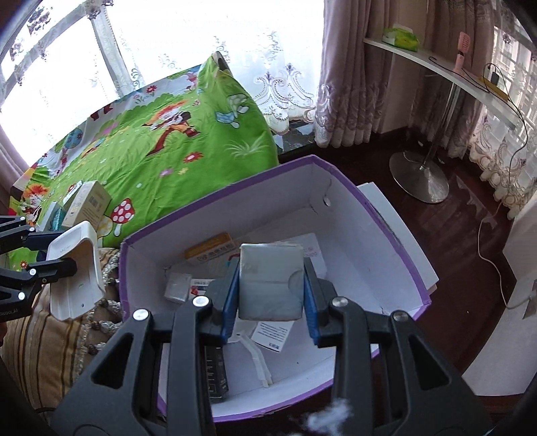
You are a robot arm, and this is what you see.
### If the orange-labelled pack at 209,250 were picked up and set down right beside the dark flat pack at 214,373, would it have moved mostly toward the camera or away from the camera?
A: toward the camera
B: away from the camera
A: toward the camera

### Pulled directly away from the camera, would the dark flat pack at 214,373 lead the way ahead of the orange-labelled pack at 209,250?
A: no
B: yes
A: no

